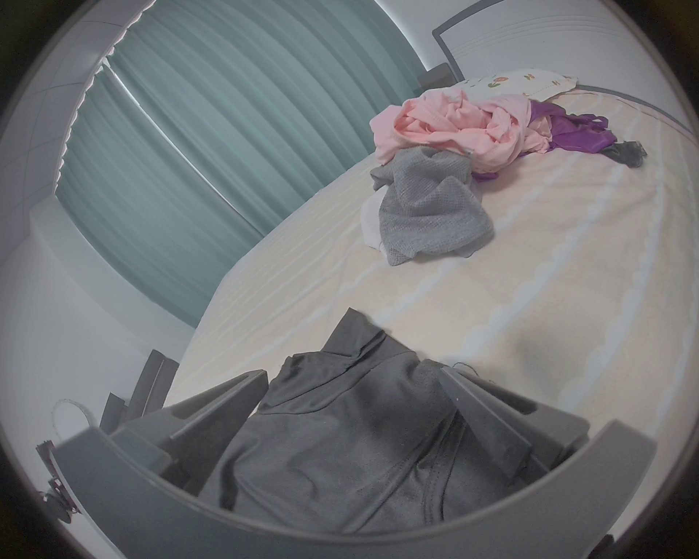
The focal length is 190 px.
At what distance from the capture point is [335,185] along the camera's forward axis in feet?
2.684

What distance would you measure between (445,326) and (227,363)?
41.6cm

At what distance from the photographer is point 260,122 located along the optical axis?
905mm

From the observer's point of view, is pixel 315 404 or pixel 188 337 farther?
pixel 188 337

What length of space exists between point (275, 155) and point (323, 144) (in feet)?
1.060

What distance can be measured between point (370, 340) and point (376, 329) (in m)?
0.013

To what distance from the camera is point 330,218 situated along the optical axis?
1.685ft

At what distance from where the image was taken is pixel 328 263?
341mm

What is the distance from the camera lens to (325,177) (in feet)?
3.912

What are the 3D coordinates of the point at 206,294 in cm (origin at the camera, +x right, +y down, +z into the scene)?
(-146.0, 16.3, 163.5)

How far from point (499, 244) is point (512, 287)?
5.5 cm

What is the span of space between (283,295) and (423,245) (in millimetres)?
292

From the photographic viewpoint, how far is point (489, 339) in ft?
0.384

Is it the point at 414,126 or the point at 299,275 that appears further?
the point at 299,275

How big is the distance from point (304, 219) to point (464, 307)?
2.238ft

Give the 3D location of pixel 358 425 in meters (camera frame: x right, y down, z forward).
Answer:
(0.006, 0.110, 0.120)

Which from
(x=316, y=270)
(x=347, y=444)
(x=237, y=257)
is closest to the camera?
(x=347, y=444)

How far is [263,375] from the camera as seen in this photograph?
8.5 centimetres

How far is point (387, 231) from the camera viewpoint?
0.226m

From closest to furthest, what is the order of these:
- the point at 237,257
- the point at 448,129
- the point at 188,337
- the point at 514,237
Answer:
the point at 514,237, the point at 448,129, the point at 237,257, the point at 188,337

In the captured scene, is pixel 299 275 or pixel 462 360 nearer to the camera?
pixel 462 360

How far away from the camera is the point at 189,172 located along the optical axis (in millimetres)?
975

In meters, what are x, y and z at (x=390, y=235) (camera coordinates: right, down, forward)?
(0.048, -0.052, 0.219)
